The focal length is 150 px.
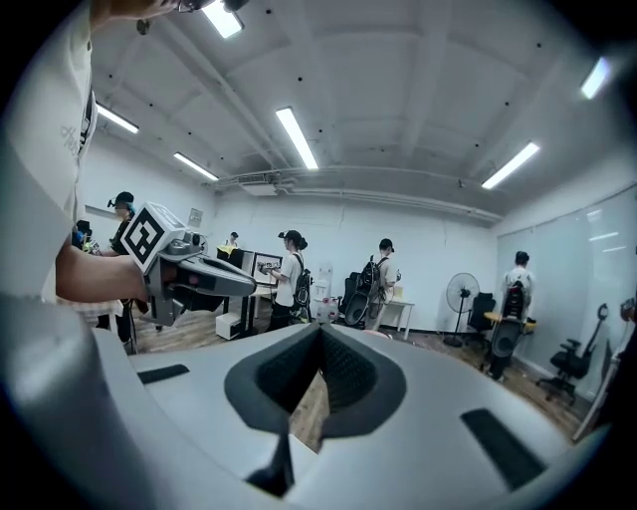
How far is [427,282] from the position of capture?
109.25 inches

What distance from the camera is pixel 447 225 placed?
2.80 meters

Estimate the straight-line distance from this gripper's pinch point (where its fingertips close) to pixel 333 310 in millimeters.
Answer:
3023

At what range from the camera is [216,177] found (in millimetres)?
2998

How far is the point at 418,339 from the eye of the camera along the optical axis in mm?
2402

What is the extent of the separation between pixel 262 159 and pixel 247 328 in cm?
354.3

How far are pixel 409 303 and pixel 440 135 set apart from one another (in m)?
3.08

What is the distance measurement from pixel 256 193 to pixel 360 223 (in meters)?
2.90

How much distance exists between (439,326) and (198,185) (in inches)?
299.92

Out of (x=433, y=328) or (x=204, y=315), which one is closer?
(x=204, y=315)

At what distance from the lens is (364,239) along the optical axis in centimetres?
321.2

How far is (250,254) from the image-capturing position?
1915 mm

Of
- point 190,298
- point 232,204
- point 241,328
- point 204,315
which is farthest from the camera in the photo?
point 232,204

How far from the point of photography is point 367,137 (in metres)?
2.41

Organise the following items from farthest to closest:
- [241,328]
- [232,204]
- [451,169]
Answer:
[232,204] > [451,169] > [241,328]

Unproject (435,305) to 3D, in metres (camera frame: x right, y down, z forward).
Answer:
(2.411, 1.108, 2.664)

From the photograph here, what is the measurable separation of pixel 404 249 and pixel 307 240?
2.19m

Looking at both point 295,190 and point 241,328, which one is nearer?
point 241,328

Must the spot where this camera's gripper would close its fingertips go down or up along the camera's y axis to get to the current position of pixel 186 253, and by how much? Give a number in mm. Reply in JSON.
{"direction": "up", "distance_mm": 53}

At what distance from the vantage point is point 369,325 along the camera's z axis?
2.02 meters

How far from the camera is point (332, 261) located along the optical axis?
10.827 feet

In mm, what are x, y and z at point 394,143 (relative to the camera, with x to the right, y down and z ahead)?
(1424, -2140, 2401)

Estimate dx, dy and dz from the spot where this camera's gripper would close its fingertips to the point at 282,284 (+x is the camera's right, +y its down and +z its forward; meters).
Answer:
(-0.422, 0.285, 1.474)

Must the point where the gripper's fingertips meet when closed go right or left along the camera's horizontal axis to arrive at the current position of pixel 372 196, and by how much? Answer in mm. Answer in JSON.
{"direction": "right", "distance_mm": 1054}

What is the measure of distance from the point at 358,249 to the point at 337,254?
0.47 meters

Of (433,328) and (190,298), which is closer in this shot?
(190,298)

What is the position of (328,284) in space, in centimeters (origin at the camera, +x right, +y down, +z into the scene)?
(15.0, 65.8, 312.7)
